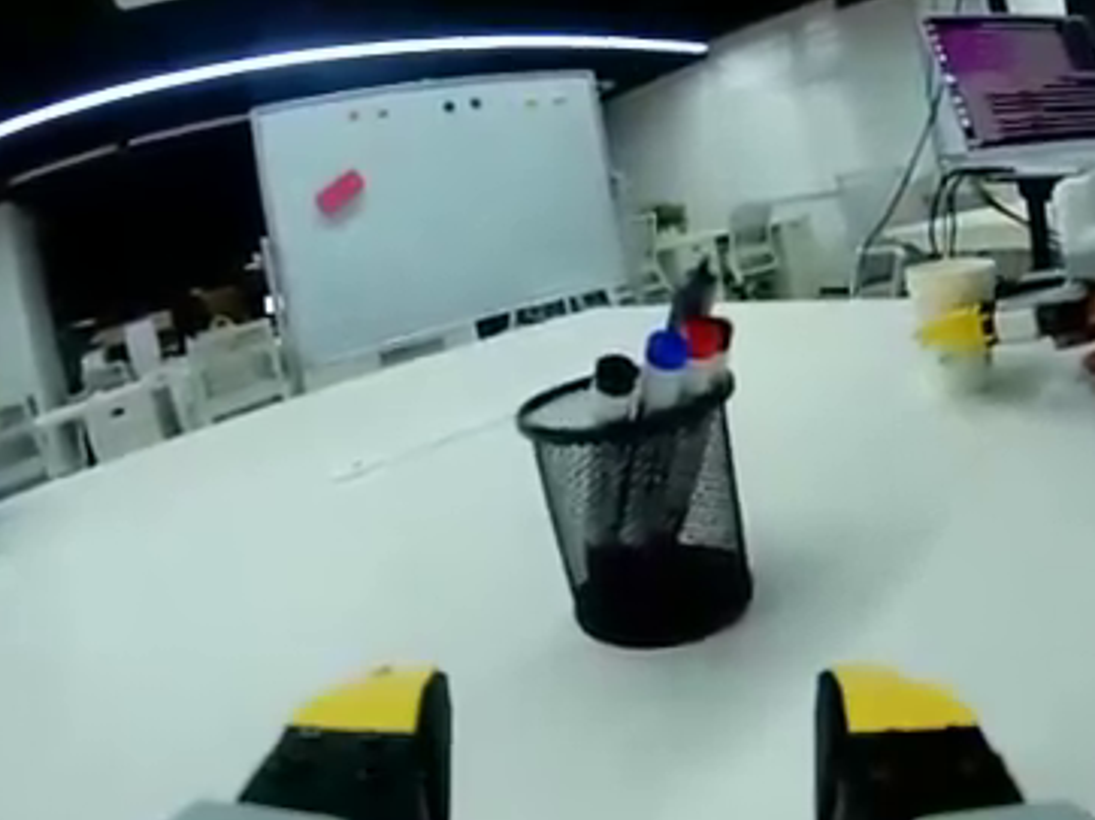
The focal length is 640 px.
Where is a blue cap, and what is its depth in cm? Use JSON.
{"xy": [663, 355], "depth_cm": 21.3}
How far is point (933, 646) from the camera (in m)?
0.202
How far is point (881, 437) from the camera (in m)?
0.401
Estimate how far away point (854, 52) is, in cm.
432.7
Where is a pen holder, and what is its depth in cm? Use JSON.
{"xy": [645, 506], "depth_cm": 22.7}
